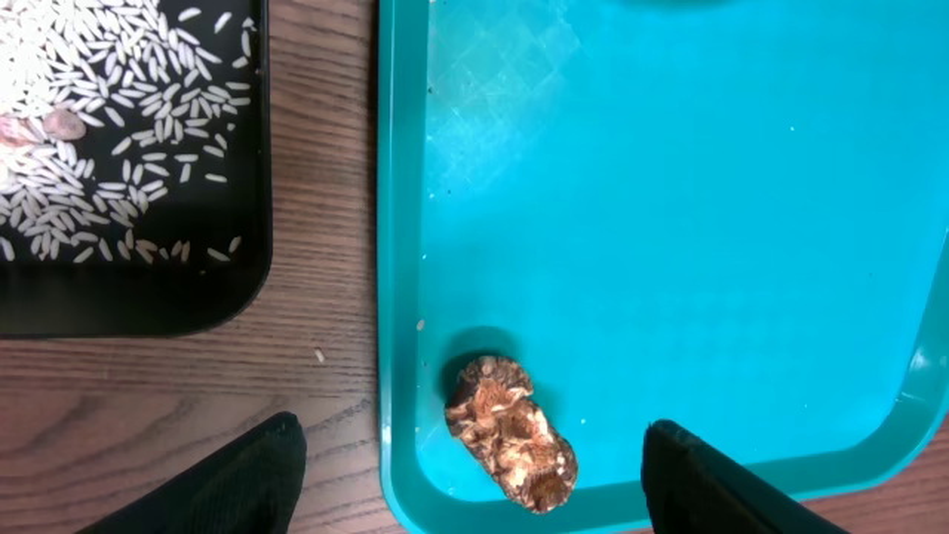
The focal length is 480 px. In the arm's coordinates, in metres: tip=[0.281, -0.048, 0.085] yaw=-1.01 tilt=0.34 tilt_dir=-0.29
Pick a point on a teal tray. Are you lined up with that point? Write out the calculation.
Teal tray: pixel (663, 162)
Spot straight below the gripper: (412, 304)
Gap right in the image: about 0.103 m
Gap up in the image: about 0.052 m
Image right, in the arm's axes = (cos(yaw), sin(yaw)) = (cos(-1.01), sin(-1.01)) = (0.532, -0.847)
Image up, in the arm's axes = (-sin(yaw), cos(yaw)) = (0.847, 0.532)
Move = gap right * image right + gap up * image up = 0.103 * (0.532, -0.847) + 0.052 * (0.847, 0.532) = (0.099, -0.060) m
Target = tip + move = (0.281, -0.048) + (0.099, -0.060) = (0.380, -0.108) m
Length of the move = sqrt(0.099^2 + (-0.060)^2) = 0.116 m
Lined up (within 0.02 m)? 0.116 >= 0.02, so no
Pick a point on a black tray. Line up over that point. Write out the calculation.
Black tray: pixel (97, 298)
Spot straight below the gripper: (412, 304)
Gap right in the image: about -0.096 m
Gap up in the image: about 0.012 m
Image right, in the arm's axes = (cos(yaw), sin(yaw)) = (cos(-1.01), sin(-1.01)) = (0.532, -0.847)
Image up, in the arm's axes = (-sin(yaw), cos(yaw)) = (0.847, 0.532)
Move = gap right * image right + gap up * image up = -0.096 * (0.532, -0.847) + 0.012 * (0.847, 0.532) = (-0.041, 0.088) m
Target = tip + move = (0.281, -0.048) + (-0.041, 0.088) = (0.240, 0.040) m
Length of the move = sqrt((-0.041)^2 + 0.088^2) = 0.097 m
Lined up already (within 0.02 m)? 0.097 >= 0.02, so no
